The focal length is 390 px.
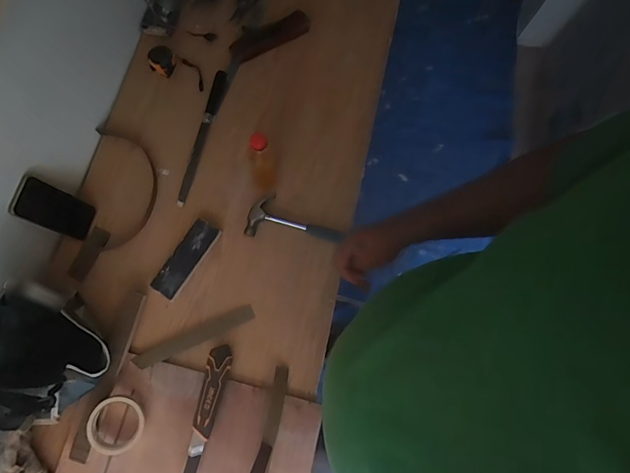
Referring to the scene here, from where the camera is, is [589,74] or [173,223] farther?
[589,74]

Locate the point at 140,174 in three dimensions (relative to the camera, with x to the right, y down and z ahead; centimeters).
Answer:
(-39.3, -14.0, 84.2)

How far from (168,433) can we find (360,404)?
1.723 feet

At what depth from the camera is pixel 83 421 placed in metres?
0.667

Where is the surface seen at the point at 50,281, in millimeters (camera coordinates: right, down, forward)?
(-530, 89, 734)

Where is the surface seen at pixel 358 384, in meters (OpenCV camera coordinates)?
(0.038, 0.133, 0.357)

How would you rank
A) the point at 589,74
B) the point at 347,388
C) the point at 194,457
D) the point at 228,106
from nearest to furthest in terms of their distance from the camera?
the point at 347,388, the point at 194,457, the point at 228,106, the point at 589,74

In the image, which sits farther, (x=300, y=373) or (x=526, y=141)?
(x=526, y=141)

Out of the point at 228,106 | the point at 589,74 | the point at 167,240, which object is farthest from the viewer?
the point at 589,74

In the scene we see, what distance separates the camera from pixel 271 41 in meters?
0.941

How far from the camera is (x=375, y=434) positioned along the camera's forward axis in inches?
12.31

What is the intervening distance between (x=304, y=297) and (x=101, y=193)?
515 millimetres

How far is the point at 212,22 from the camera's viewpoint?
3.043 ft

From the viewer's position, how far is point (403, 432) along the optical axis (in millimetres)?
289

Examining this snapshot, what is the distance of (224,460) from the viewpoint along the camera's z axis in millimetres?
682

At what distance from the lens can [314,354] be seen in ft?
2.493

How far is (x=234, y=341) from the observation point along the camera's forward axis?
75.4 cm

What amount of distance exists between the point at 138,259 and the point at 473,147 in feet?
3.992

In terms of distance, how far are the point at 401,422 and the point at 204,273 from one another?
56.9 cm

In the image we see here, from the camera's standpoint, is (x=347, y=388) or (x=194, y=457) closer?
(x=347, y=388)

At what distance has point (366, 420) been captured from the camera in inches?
12.93

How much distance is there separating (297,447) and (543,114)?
1.280 meters

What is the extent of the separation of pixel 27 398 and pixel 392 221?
1.989 ft
